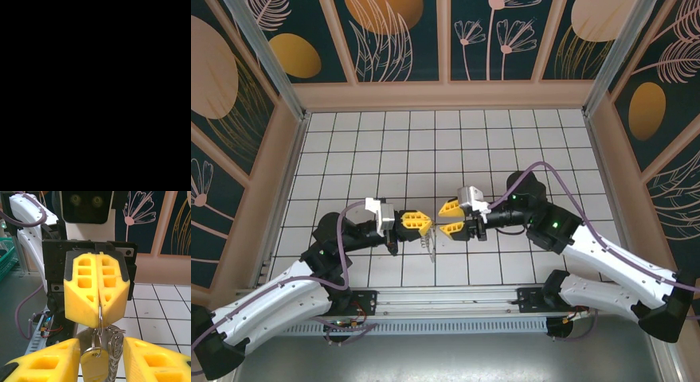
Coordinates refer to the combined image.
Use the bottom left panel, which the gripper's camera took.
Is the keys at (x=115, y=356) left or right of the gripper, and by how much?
Right by 13 mm.
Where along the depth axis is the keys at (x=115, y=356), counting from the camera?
130 mm.
